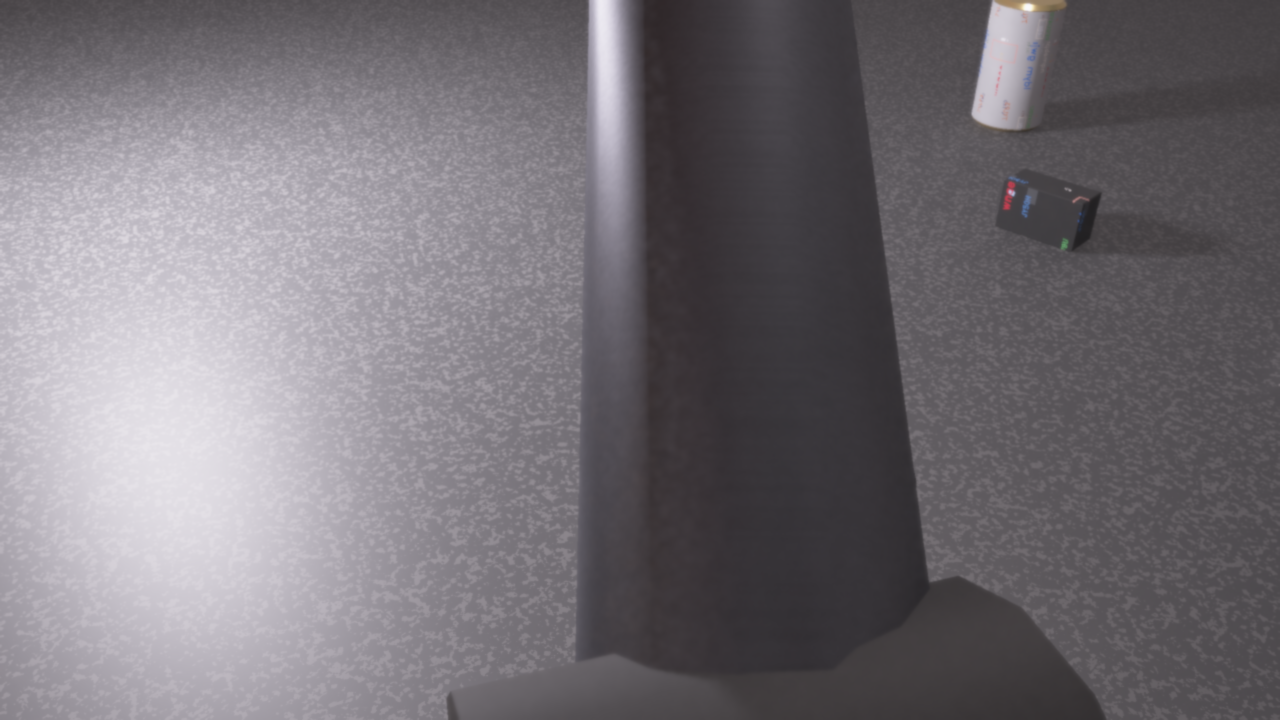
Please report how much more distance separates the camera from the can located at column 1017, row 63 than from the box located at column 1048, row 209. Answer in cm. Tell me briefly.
Looks like 17.7 centimetres.
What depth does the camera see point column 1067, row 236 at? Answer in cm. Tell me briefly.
86.1 centimetres.
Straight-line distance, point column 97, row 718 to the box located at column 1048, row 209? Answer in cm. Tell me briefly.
~72.5 centimetres
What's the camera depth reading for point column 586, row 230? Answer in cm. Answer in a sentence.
That's 21.3 centimetres.
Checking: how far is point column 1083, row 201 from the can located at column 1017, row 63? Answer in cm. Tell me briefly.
Best guess: 25.0 centimetres.
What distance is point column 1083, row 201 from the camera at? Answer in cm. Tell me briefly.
Estimated at 84.7 centimetres.
